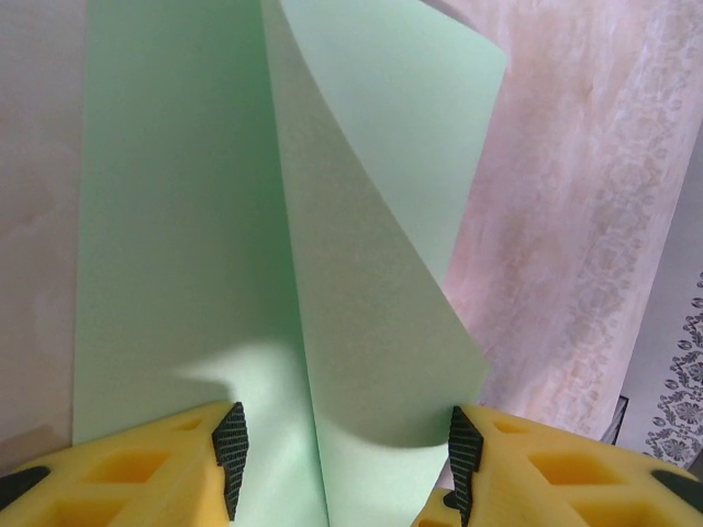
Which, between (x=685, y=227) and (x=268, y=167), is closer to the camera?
(x=268, y=167)

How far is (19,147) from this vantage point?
0.056 meters

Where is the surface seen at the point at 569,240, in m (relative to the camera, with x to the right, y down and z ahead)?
(0.123, -0.014, 0.235)

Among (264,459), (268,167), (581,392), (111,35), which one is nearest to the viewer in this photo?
(111,35)

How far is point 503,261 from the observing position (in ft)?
0.583

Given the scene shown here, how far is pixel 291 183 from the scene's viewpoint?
77 millimetres

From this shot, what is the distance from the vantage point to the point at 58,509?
5.7 cm

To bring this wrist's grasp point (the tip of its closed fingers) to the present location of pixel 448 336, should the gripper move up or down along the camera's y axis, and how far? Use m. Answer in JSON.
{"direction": "up", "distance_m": 0.020}

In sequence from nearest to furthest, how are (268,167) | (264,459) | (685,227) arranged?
1. (268,167)
2. (264,459)
3. (685,227)

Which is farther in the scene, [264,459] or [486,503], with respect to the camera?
[264,459]

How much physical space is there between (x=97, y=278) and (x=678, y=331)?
692mm

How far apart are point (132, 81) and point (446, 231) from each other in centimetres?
10.0

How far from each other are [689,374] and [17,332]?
28.34 inches

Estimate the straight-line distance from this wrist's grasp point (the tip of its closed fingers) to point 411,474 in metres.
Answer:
0.023

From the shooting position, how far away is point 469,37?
0.396ft

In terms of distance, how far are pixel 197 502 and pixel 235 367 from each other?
0.030 metres

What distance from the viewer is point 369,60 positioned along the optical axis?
95 millimetres

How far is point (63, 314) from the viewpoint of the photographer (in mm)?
65

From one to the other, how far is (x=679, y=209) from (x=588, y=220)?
41.0cm

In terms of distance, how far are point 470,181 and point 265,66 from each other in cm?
8.4

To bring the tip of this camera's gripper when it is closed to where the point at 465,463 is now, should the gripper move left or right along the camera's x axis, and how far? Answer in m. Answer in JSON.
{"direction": "right", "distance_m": 0.023}

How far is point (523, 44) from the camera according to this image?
0.471 ft

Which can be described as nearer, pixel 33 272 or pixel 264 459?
pixel 33 272

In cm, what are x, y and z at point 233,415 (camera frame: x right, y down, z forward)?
(-2.2, 2.9, 8.6)

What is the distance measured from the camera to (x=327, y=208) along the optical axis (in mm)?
79

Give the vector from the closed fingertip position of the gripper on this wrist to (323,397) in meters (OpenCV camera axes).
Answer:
(-0.005, -0.007, -0.002)

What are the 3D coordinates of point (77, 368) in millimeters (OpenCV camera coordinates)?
(-43, 16, 69)
